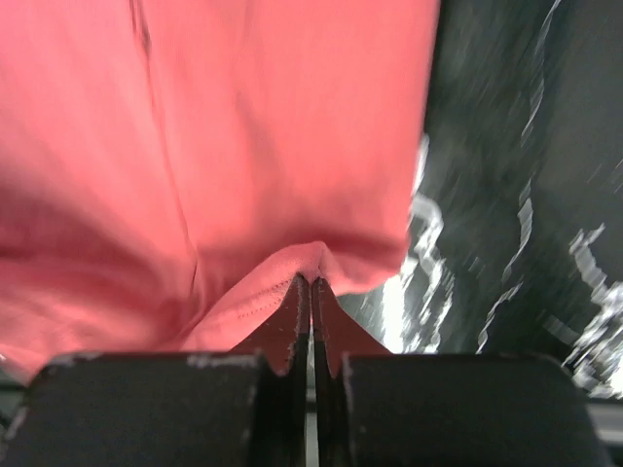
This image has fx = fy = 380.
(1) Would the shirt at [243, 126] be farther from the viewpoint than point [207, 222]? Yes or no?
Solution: No
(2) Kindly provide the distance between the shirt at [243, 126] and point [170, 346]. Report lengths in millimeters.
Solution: 123 mm or so.
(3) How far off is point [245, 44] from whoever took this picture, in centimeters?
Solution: Looks like 14.6 cm.
